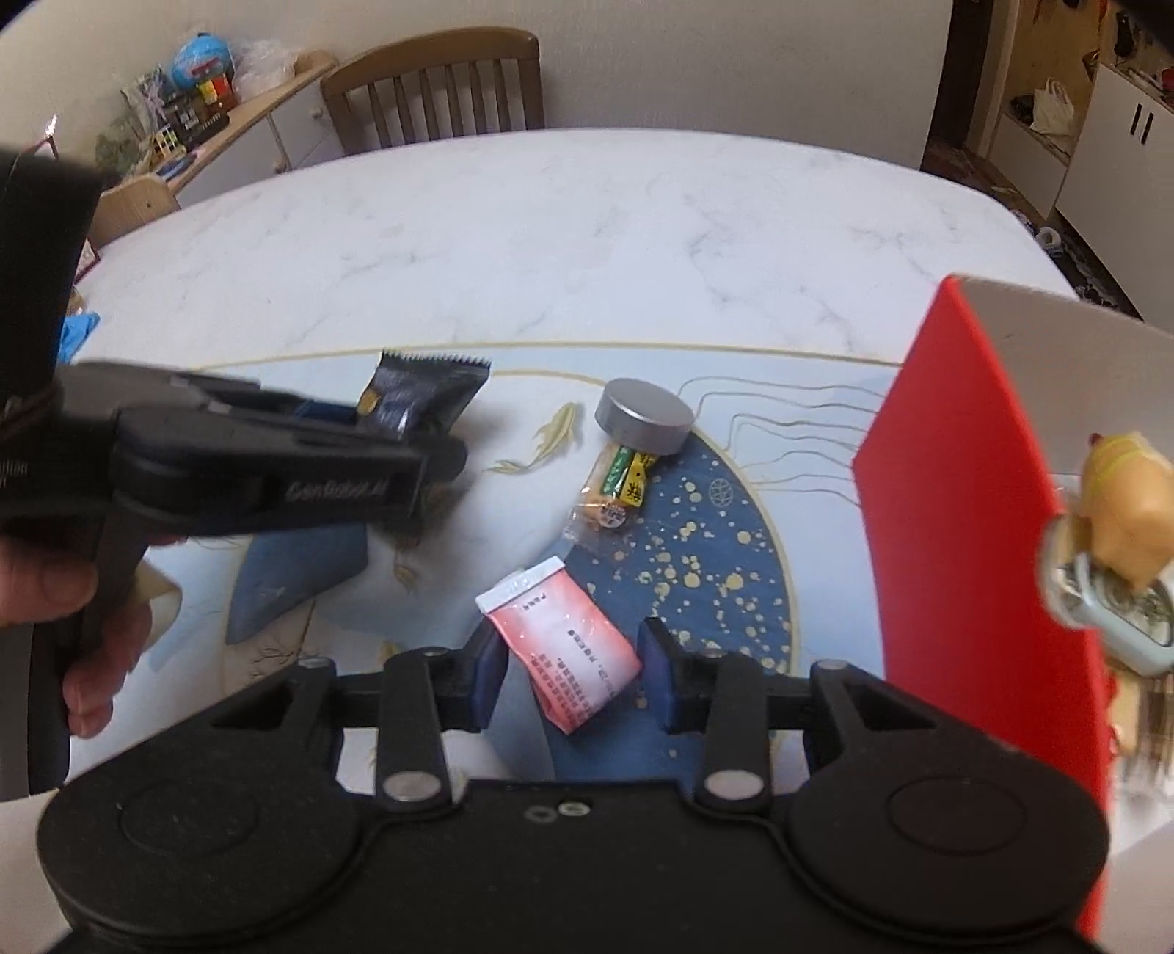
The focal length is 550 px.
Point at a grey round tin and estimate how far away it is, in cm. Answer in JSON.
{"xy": [646, 418], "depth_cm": 21.6}
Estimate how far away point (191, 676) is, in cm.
20.4
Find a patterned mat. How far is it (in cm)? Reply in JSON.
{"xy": [704, 543], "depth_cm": 21.8}
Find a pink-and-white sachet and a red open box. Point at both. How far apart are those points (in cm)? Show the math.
Pink-and-white sachet: pixel (565, 652), depth ≈ 13.1 cm
Red open box: pixel (968, 514), depth ≈ 13.2 cm
Offset across the image ≈ 12.3 cm
Depth offset = 13.2 − 13.1 = 0.1 cm
Total distance = √(offset across the image² + depth offset²) = √(12.3² + 0.1²) = 12.3 cm
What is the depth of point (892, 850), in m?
0.041
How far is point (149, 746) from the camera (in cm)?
4.9
